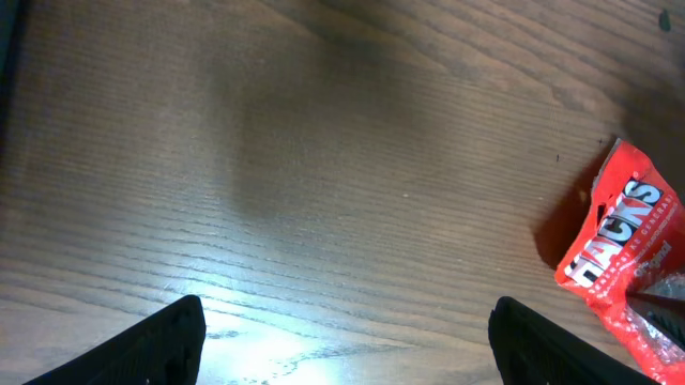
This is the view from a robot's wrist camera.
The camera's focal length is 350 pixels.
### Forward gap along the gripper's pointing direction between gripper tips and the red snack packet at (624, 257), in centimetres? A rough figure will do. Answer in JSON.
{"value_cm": 11}

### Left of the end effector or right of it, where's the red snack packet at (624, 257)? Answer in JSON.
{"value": "right"}

